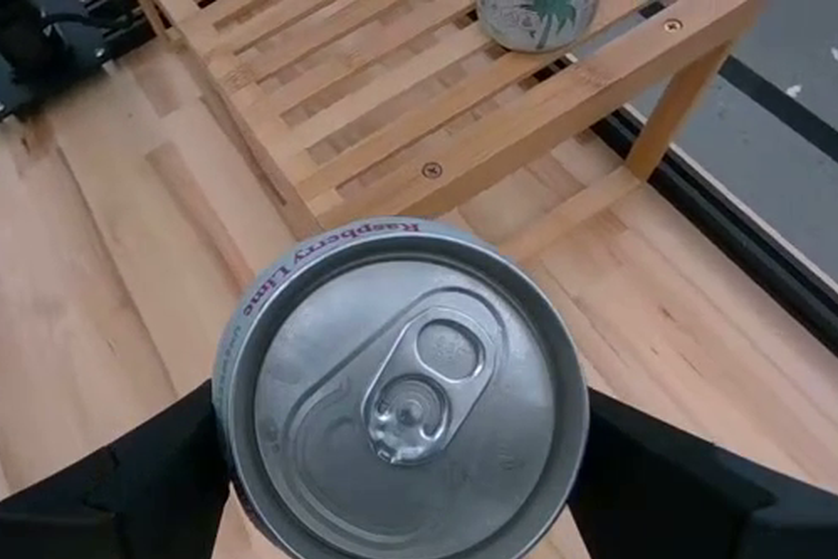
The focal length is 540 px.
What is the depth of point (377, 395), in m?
0.089
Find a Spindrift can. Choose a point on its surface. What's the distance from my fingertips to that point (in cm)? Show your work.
Where the fingertips would meet: pixel (399, 396), depth ≈ 10.9 cm
Spindrift can: pixel (402, 388), depth ≈ 9.0 cm
Ahead = object depth − fingertip depth = 9.0 − 10.9 = -1.9 cm
Right of the fingertips ≈ -0.1 cm
Down from the fingertips ≈ -0.4 cm
Distance = √(ahead² + right² + down²) = √((-1.9)² + (-0.1)² + (-0.4)²) = 1.9 cm
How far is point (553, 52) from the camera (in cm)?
26.6
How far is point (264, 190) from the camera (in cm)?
46.4
